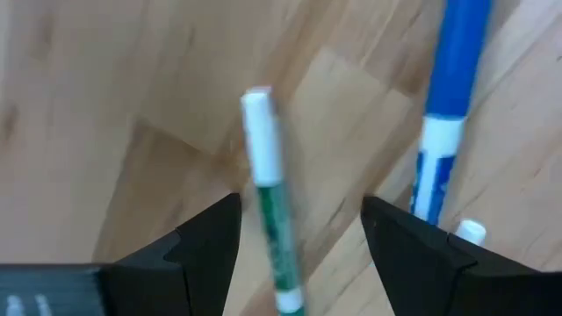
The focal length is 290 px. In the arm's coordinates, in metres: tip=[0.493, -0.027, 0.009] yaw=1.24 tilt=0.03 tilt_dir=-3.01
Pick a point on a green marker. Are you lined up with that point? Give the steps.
Green marker: pixel (267, 202)
Going straight down, the gripper lands at: (309, 209)
Offset right in the picture ≈ -0.015 m
Offset up in the picture ≈ 0.009 m
Picture right, in the arm's axes = (cos(yaw), sin(yaw)) = (cos(1.24), sin(1.24)) = (0.325, 0.946)
Picture up, in the arm's axes = (-sin(yaw), cos(yaw)) = (-0.946, 0.325)
Move = offset right * picture right + offset up * picture up = -0.015 * (0.325, 0.946) + 0.009 * (-0.946, 0.325) = (-0.013, -0.011) m
Target = tip + move = (0.493, -0.027) + (-0.013, -0.011) = (0.480, -0.038) m
Distance to move = sqrt((-0.013)^2 + (-0.011)^2) = 0.017 m
Lined up (within 0.02 m)? 0.017 < 0.02, so yes
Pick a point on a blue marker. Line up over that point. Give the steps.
Blue marker: pixel (446, 114)
Going straight down, the gripper lands at: (309, 209)
Offset right in the picture ≈ 0.036 m
Offset up in the picture ≈ 0.040 m
Picture right, in the arm's axes = (cos(yaw), sin(yaw)) = (cos(1.24), sin(1.24)) = (0.325, 0.946)
Picture up, in the arm's axes = (-sin(yaw), cos(yaw)) = (-0.946, 0.325)
Move = offset right * picture right + offset up * picture up = 0.036 * (0.325, 0.946) + 0.040 * (-0.946, 0.325) = (-0.026, 0.047) m
Target = tip + move = (0.493, -0.027) + (-0.026, 0.047) = (0.467, 0.020) m
Distance to move = sqrt((-0.026)^2 + 0.047^2) = 0.054 m
Lined up to begin with (within 0.02 m)? 0.054 >= 0.02, so no
